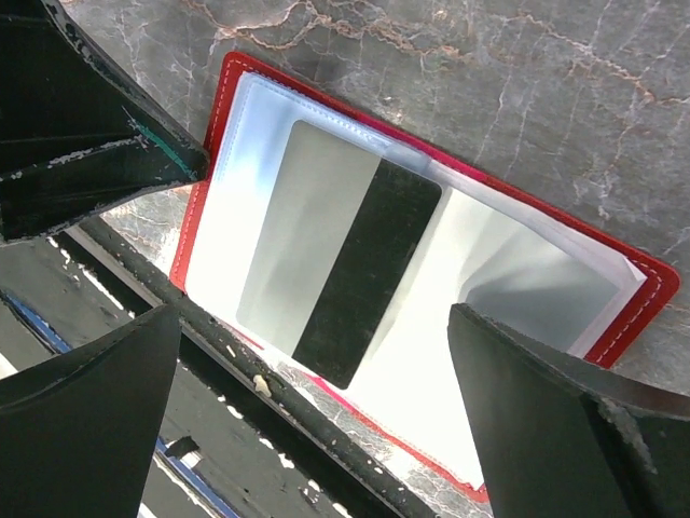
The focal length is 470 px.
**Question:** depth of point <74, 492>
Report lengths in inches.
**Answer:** 3.3

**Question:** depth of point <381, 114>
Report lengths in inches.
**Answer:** 6.0

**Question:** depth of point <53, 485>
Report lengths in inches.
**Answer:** 3.0

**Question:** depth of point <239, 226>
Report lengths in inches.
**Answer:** 7.2

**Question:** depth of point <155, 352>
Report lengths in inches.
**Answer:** 4.9

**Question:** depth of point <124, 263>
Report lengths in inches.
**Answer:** 9.1

